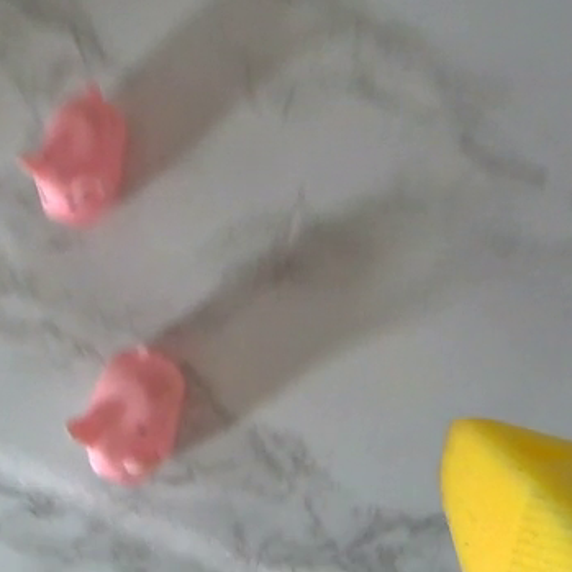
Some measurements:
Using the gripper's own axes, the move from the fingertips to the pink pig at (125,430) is 2.3cm to the left, 8.1cm down and 8.7cm forward.
